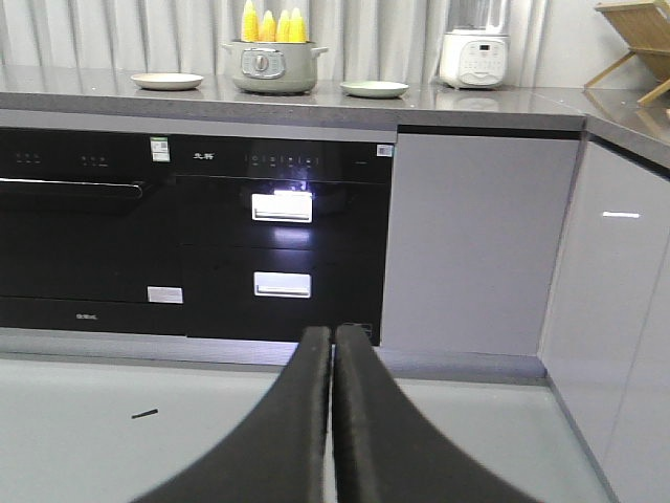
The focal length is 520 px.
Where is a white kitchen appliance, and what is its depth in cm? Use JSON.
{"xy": [473, 62], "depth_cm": 163.6}
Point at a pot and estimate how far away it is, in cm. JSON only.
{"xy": [262, 67], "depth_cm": 136.4}
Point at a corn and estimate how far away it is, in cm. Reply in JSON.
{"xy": [268, 26], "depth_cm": 151.4}
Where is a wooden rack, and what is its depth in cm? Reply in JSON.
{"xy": [641, 21], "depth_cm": 148.1}
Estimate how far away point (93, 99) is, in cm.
131.3
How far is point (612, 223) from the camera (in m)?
1.129
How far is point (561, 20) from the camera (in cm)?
176.5
